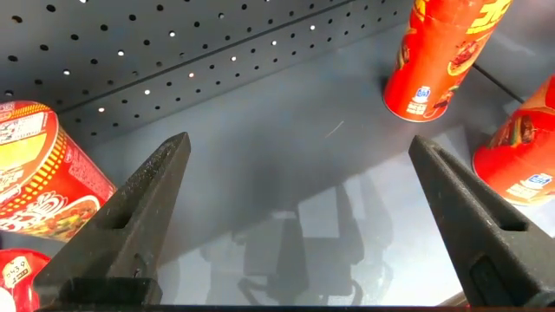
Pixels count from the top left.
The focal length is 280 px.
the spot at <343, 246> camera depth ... 23.7cm
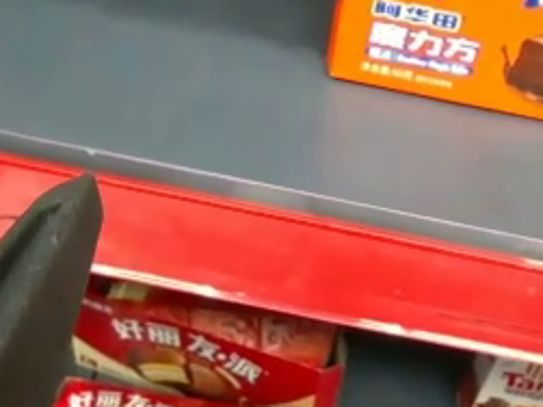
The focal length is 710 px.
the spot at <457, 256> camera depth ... 27.1cm
